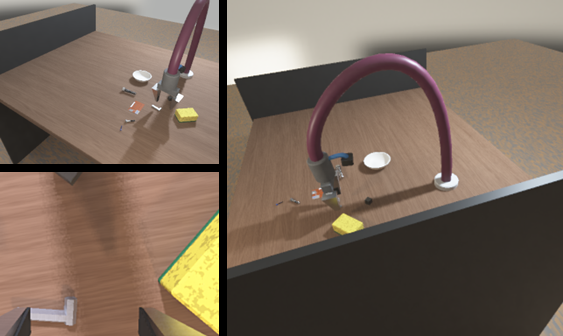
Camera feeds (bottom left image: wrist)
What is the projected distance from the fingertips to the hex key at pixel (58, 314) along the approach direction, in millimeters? 31 mm.
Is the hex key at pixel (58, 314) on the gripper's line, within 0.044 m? Yes.
